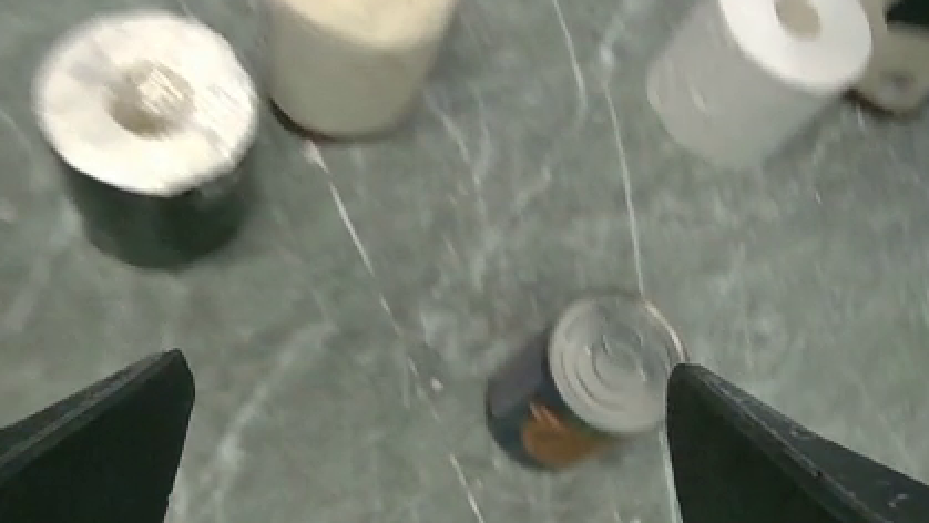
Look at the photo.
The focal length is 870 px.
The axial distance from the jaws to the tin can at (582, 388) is 14.1 centimeters.
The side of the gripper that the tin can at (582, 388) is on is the right.
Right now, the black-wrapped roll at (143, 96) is 31.3 centimeters from the gripper tips.
